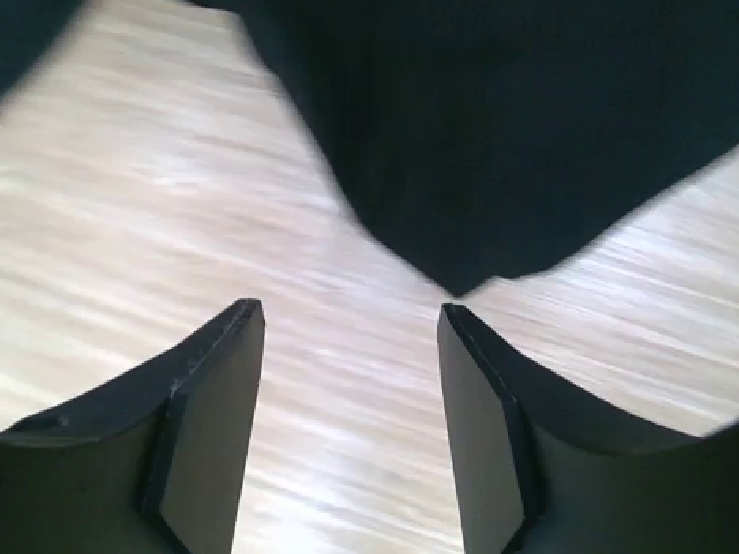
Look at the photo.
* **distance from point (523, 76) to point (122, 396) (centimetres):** 15.8
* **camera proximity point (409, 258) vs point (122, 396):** point (122, 396)
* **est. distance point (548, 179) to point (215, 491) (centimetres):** 14.7
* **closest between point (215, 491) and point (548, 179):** point (215, 491)
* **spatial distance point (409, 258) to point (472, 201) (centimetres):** 3.0
